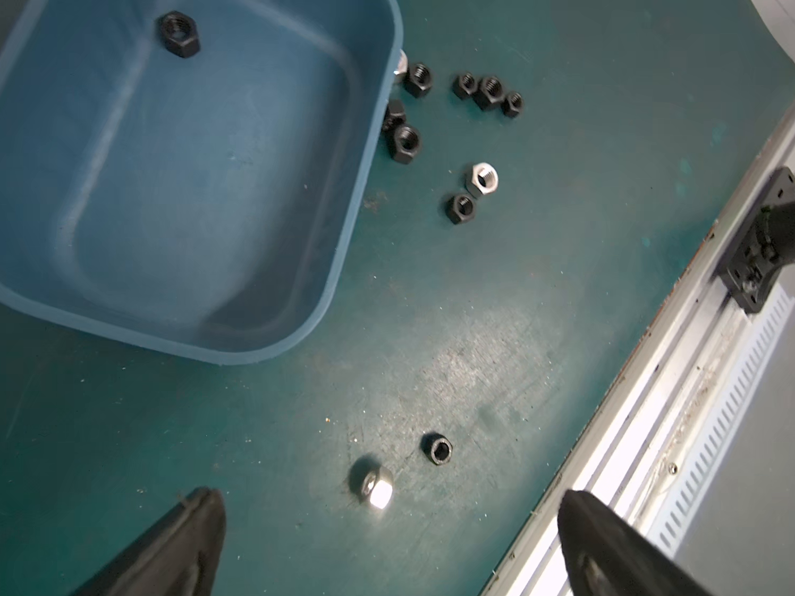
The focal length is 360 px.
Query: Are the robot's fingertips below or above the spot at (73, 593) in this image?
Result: above
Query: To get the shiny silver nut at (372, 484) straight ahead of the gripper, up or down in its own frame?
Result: down
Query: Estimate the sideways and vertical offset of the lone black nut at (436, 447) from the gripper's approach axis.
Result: 1.3 in to the right, then 4.6 in down
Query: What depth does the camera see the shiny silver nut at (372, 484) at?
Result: approximately 9.5 in
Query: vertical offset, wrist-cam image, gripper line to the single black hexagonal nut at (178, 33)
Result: 5.2 in up
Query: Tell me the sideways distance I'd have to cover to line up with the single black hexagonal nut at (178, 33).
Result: 5.4 in to the left
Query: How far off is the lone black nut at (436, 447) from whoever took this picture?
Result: approximately 10.4 in
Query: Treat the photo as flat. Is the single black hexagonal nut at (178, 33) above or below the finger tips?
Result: above
